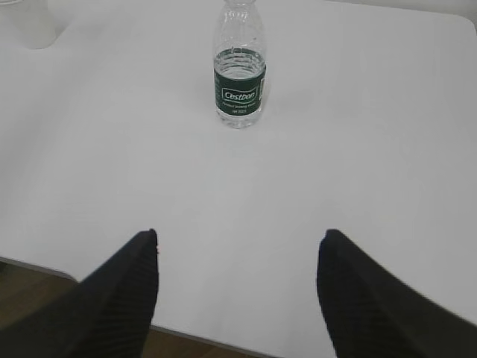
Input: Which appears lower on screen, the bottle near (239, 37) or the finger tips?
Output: The finger tips
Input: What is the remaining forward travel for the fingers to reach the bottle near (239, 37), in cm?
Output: 30.3 centimetres
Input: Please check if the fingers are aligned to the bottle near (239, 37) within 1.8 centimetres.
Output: No
